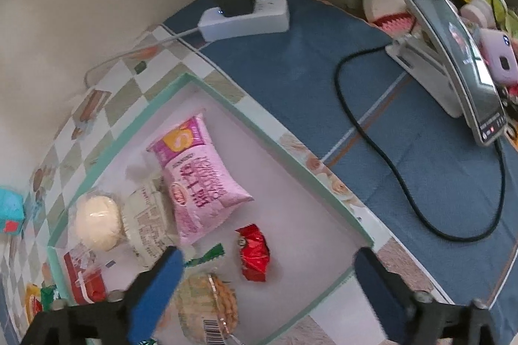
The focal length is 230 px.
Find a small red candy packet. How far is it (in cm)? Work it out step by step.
Pixel: (255, 256)
Endpoints: (240, 255), (269, 251)
Span in the image = √((269 - 240)² + (255 - 251)²) = 29 px
Physical span ≈ 2.0 cm
Depth = focal length × physical span / span in the image = 230 × 2.0 / 29 = 15.9 cm
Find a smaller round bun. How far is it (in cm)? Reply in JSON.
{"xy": [97, 214], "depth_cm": 17.0}
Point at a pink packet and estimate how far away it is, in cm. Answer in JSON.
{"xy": [205, 194], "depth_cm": 15.6}
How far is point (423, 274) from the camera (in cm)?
14.0
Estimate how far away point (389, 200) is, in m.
0.16
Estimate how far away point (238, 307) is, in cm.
16.0
